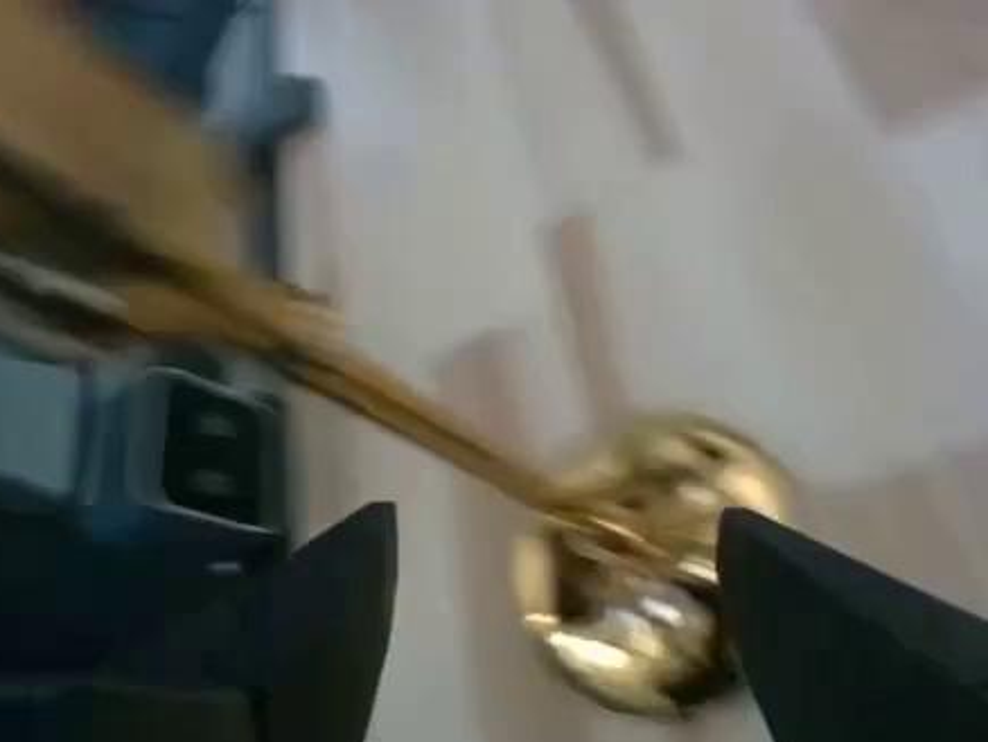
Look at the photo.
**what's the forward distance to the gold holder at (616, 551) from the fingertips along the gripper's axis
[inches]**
1.8 inches.

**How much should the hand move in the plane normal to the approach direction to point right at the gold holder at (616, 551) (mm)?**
Right by 17 millimetres, then down by 31 millimetres.

